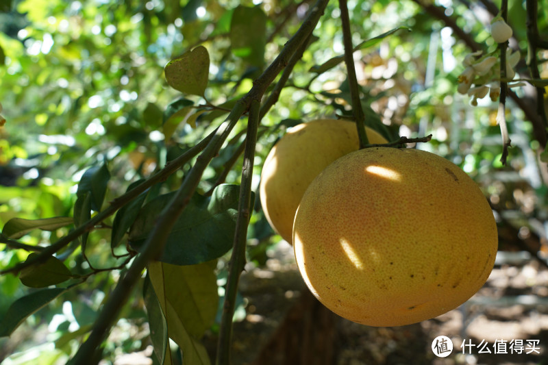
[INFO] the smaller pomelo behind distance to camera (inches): 18
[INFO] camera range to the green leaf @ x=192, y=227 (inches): 15
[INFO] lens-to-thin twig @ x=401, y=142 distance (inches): 16
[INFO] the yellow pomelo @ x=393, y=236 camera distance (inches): 13
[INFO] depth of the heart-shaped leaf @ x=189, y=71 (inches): 17
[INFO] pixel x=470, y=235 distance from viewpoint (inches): 14
